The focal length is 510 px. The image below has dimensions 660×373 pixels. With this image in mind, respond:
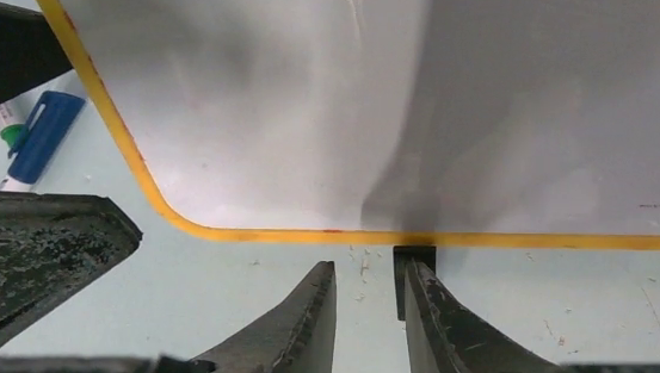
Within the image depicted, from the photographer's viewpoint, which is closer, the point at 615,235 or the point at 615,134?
the point at 615,134

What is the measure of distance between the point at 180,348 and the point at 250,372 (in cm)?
14.3

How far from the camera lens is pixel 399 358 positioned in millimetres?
181

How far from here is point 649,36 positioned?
109mm

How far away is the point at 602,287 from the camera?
0.547 ft

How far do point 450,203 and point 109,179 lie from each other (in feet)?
0.477

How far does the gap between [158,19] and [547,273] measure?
0.471 feet

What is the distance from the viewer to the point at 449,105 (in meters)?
0.131

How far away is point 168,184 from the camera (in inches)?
6.72

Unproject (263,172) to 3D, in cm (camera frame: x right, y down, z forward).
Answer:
(-2.0, -0.4, 15.9)

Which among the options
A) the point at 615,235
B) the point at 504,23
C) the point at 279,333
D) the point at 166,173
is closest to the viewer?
the point at 279,333

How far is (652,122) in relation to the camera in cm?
12.1

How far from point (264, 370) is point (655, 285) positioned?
149 millimetres

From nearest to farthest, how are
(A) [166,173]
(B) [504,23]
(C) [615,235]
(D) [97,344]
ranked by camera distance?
(B) [504,23], (C) [615,235], (A) [166,173], (D) [97,344]

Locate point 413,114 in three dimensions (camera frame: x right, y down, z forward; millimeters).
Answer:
(22, -19, 135)

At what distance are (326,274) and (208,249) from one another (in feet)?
0.293

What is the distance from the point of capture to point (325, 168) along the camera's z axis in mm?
153

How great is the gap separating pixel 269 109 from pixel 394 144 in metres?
0.036

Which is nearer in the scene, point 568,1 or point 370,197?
point 568,1

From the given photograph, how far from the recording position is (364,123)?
0.457 feet

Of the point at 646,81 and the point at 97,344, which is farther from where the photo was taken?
the point at 97,344

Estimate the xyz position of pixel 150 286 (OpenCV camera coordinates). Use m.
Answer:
(-0.071, 0.040, 0.210)

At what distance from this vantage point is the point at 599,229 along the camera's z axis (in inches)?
5.74
